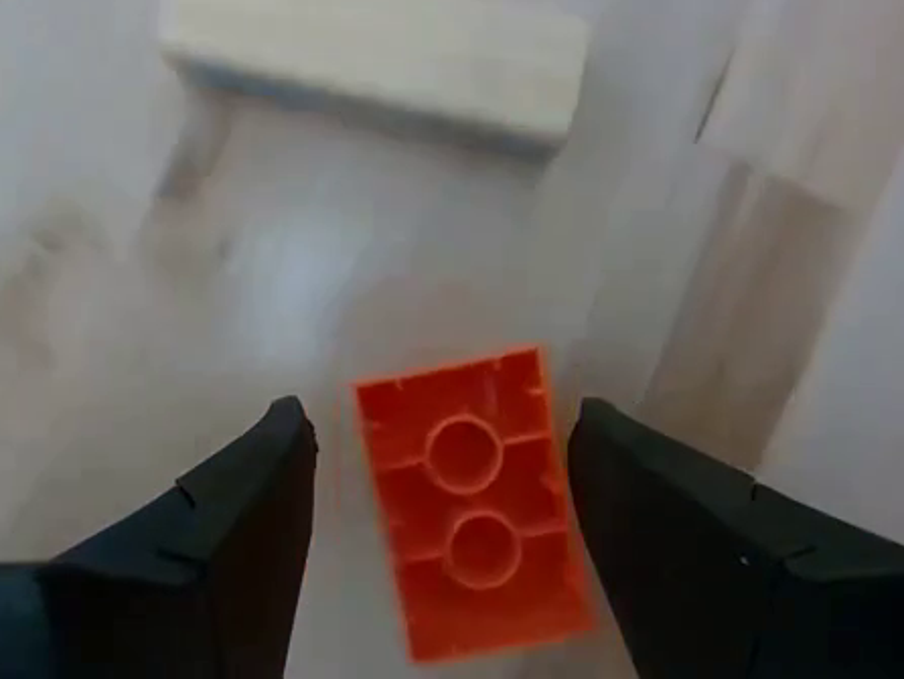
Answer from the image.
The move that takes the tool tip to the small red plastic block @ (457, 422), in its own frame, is 2 mm right, 5 mm up and 5 mm back.
